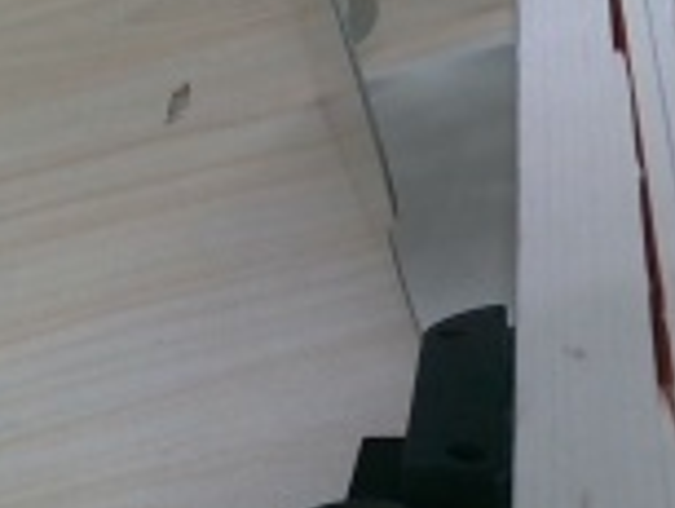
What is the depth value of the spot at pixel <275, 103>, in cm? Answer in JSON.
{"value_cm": 29.3}

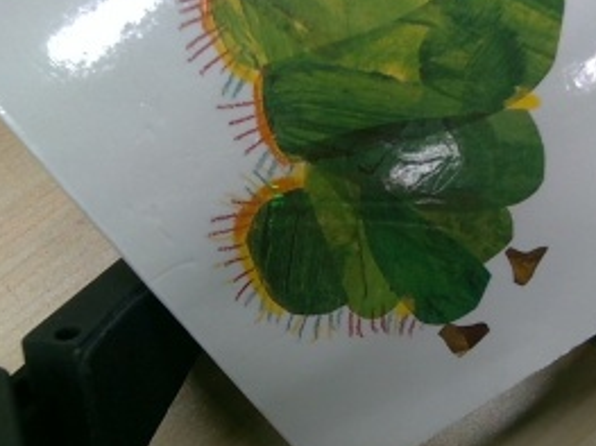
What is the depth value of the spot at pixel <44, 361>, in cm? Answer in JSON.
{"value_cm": 6.3}

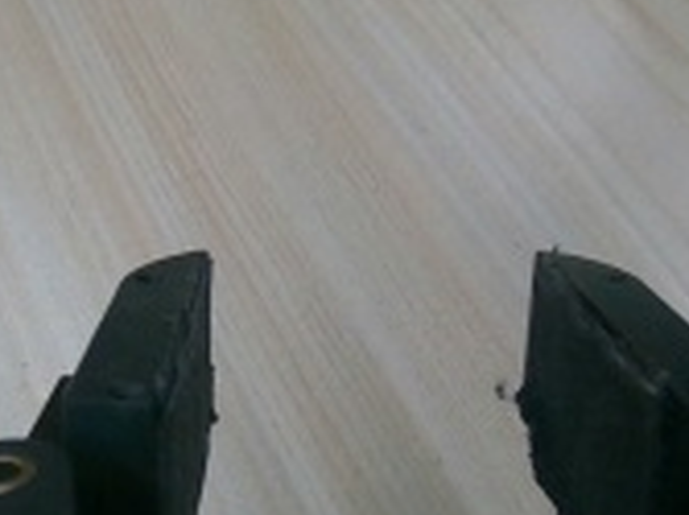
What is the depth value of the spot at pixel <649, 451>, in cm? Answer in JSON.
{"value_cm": 7.4}

